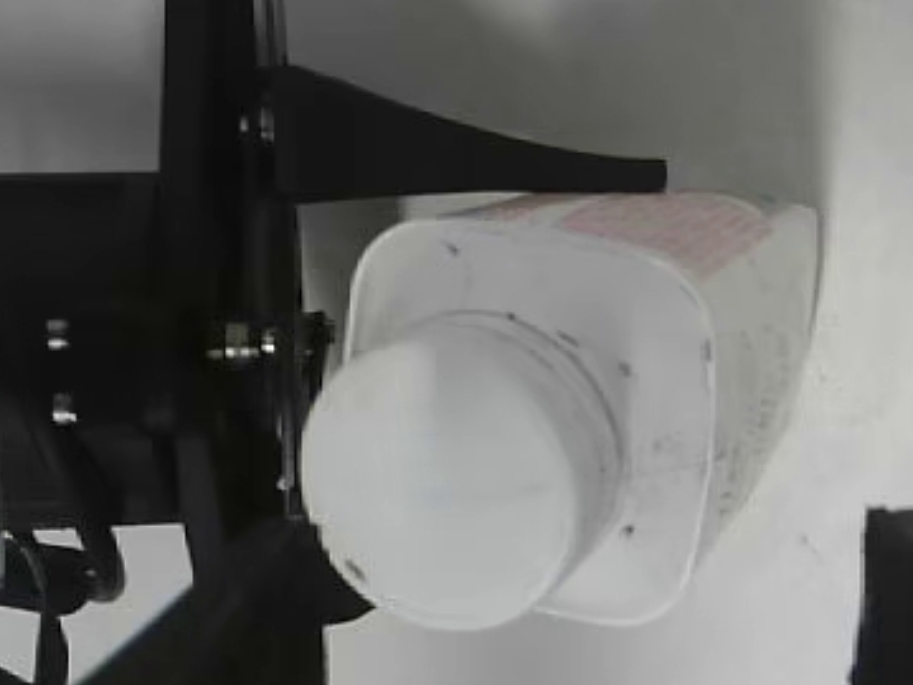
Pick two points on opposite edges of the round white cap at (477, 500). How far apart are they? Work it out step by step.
Actual size ~ 3.4 cm
Endpoints: (396, 339), (530, 606)
Size in the image = sqrt((530 - 396)**2 + (606 - 339)**2) = 299 px
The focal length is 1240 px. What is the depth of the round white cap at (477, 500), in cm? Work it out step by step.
Distance = focal length * actual size / size in the image = 1240 * 3.4 / 299 = 14.1 cm
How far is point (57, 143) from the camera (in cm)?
28.8
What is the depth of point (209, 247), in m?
0.196
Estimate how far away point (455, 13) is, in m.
0.256
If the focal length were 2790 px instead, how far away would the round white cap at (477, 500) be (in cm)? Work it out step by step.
Distance = focal length * actual size / size in the image = 2790 * 3.4 / 299 = 31.7 cm
